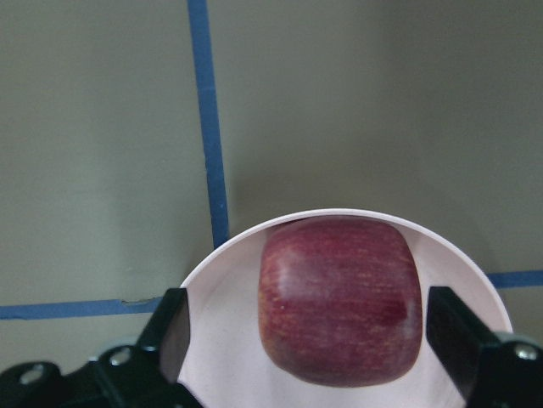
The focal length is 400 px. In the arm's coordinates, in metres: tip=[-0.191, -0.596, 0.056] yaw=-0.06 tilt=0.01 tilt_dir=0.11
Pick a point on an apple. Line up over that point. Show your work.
Apple: at (340, 305)
Going straight down, the gripper lands at: (307, 299)
Offset right in the image ≈ 0.012 m
Offset up in the image ≈ 0.002 m
Image right, in the arm's axes = (cos(yaw), sin(yaw)) = (cos(-0.06), sin(-0.06)) = (0.998, -0.060)
Image up, in the arm's axes = (-sin(yaw), cos(yaw)) = (0.060, 0.998)
Move = offset right × image right + offset up × image up = 0.012 × (0.998, -0.060) + 0.002 × (0.060, 0.998) = (0.012, 0.001) m
Target = tip + move = (-0.191, -0.596) + (0.012, 0.001) = (-0.179, -0.595) m
Distance to move = √(0.012² + 0.001²) = 0.012 m
Lined up before moving (within 0.02 m)? 0.012 < 0.02, so yes
